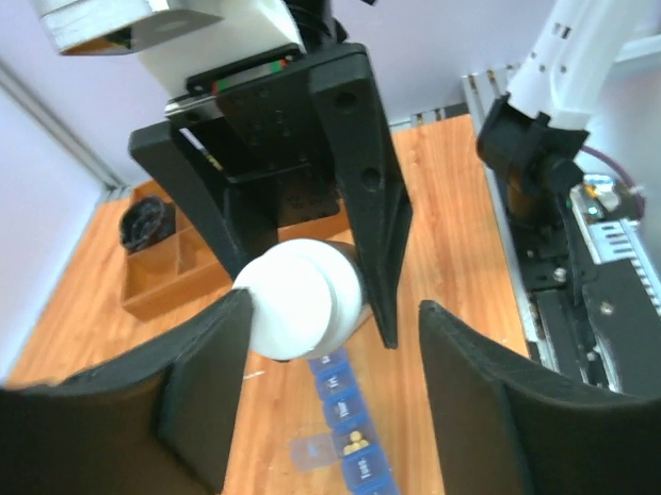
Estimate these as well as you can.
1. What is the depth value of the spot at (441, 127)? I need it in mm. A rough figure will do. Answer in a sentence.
It's about 625 millimeters away.
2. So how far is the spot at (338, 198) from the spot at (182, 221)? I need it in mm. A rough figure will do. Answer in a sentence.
The distance is about 460 millimeters.
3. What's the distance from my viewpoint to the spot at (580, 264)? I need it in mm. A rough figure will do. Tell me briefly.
Depth: 412 millimeters.
